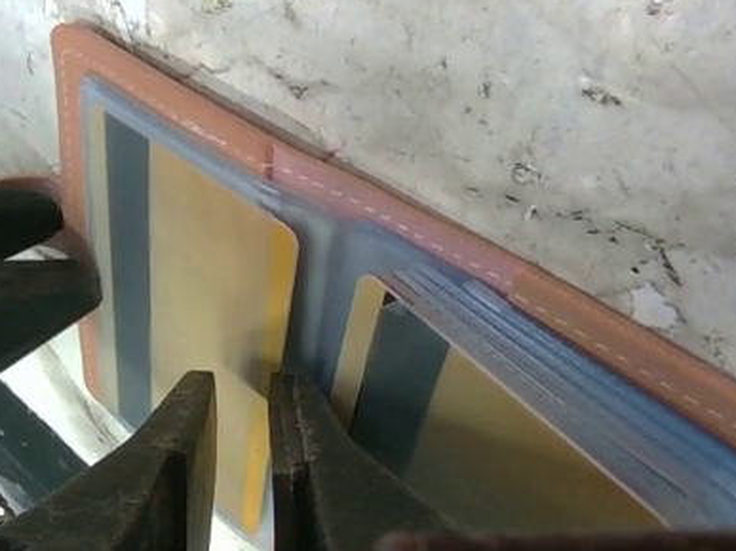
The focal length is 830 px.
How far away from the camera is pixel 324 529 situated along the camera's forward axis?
78mm

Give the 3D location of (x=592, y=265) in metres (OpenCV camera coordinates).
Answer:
(0.028, -0.001, 0.108)

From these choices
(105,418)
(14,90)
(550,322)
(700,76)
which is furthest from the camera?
(105,418)

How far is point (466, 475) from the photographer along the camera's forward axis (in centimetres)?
13.0

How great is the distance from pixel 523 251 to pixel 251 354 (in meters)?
0.061

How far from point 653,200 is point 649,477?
0.120ft

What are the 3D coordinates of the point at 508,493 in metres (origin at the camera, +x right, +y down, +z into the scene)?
(0.021, 0.033, 0.126)

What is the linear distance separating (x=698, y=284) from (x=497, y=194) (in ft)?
0.090

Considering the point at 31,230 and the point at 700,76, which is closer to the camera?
the point at 700,76

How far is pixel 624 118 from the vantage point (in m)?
0.098

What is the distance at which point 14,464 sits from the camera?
0.300 m

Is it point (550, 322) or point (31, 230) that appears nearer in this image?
point (550, 322)

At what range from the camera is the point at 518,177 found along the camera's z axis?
110 mm

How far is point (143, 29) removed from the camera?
14.4 centimetres

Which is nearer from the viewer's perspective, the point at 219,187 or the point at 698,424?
the point at 698,424

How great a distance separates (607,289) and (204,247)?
0.243 ft

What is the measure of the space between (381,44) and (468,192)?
2.4 centimetres

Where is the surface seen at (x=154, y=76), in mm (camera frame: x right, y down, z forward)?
(-38, -35, 144)

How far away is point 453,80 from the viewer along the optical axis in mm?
109

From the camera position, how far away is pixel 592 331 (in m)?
0.109

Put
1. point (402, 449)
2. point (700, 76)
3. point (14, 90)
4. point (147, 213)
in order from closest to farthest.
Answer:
point (700, 76), point (402, 449), point (147, 213), point (14, 90)

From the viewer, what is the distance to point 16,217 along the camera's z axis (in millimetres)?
173
